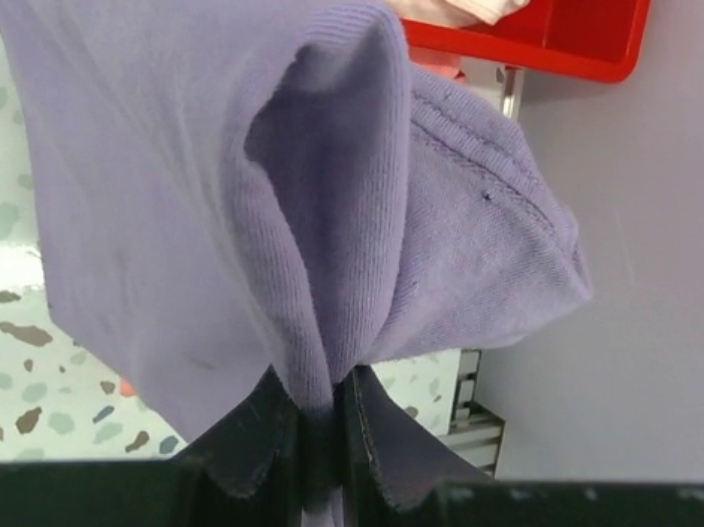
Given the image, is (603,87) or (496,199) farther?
(603,87)

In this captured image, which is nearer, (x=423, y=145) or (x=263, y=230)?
(x=263, y=230)

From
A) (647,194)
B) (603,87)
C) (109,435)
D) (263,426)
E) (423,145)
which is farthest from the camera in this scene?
(603,87)

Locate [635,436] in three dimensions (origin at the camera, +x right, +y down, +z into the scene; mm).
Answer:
(211, 129, 439)

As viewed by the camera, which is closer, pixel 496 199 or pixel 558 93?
pixel 496 199

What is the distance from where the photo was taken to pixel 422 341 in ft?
0.538

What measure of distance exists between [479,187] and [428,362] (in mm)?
377

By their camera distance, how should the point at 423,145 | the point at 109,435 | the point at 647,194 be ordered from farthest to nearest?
the point at 647,194 → the point at 109,435 → the point at 423,145

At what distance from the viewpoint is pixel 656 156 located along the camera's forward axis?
1.387 ft

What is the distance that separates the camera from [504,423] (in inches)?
21.92

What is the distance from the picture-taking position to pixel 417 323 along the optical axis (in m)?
0.159

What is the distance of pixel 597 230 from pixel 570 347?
9.8 centimetres

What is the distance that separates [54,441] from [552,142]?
44.3 centimetres

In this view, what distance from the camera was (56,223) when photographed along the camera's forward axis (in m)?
0.304

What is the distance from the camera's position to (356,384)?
110mm

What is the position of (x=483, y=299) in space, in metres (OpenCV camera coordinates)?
(0.035, 0.010, 0.158)

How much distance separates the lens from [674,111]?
16.18 inches

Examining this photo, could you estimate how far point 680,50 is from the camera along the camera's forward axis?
0.408m

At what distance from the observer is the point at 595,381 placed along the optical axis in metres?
0.468

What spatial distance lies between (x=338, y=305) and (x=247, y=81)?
5.0 centimetres

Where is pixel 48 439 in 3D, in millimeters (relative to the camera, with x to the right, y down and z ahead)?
(-201, 117, 375)

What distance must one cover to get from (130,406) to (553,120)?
0.400 m

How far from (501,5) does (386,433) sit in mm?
380
